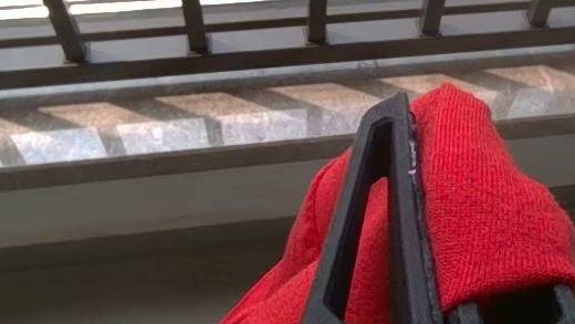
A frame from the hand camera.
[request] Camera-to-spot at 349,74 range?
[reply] ~84.6cm.
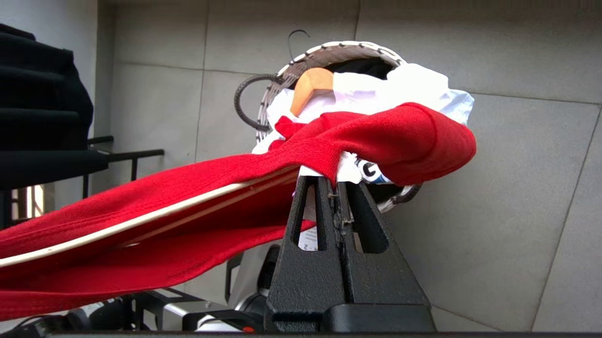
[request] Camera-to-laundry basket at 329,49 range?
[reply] ~61.3cm.
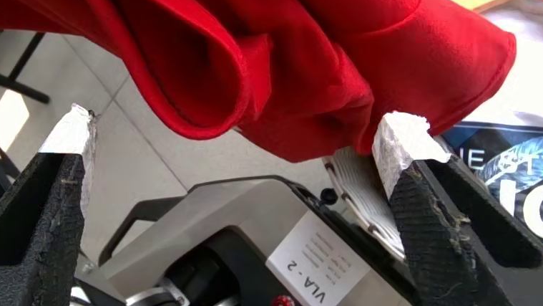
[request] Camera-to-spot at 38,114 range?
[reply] ~130.4cm.
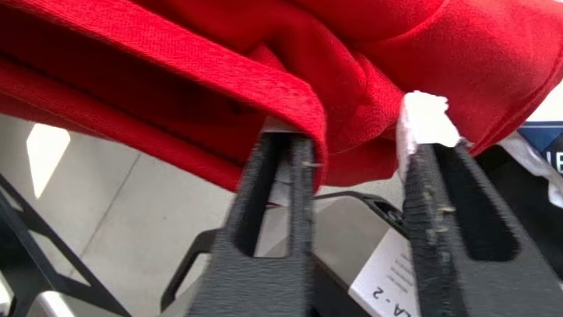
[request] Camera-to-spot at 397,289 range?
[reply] ~56.8cm.
